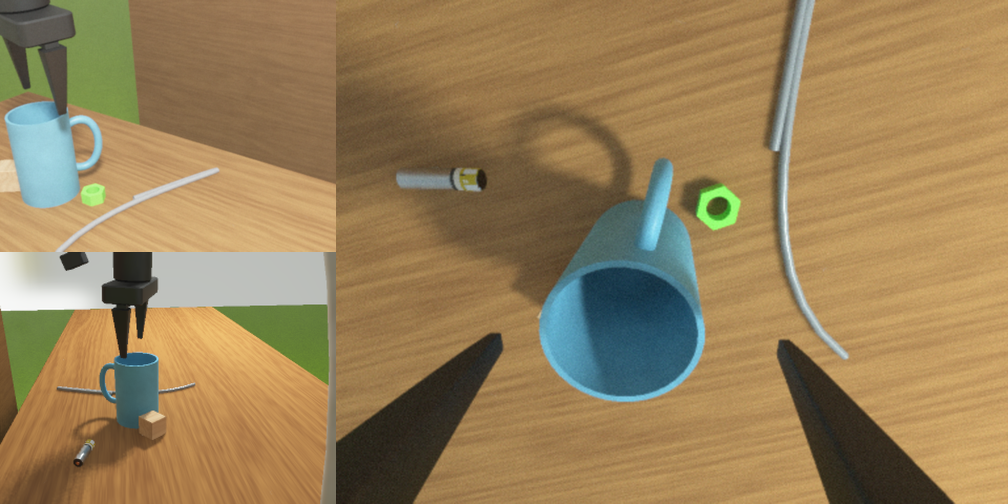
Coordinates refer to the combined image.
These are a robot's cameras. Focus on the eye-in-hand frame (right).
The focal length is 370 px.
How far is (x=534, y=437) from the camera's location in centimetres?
32.6

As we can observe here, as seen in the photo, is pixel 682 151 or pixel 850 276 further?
pixel 850 276

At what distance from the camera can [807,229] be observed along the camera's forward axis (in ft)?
0.850

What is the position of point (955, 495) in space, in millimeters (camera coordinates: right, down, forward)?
(276, 236, 357)

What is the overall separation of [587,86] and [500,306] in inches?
6.75

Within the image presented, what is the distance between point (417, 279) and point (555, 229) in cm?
11.2

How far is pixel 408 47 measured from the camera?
0.217 metres

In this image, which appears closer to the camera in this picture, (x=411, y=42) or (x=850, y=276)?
(x=411, y=42)

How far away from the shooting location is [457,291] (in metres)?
0.274

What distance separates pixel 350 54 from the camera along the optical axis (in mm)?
218

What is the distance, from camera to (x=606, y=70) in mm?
222

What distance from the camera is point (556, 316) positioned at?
177 millimetres

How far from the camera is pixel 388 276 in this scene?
0.884 feet

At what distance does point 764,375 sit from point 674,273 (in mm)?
190

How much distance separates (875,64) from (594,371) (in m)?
0.240

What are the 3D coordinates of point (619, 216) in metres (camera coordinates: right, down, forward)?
(-0.031, -0.021, 0.216)

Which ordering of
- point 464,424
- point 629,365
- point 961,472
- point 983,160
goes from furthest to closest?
point 961,472 > point 464,424 > point 983,160 > point 629,365
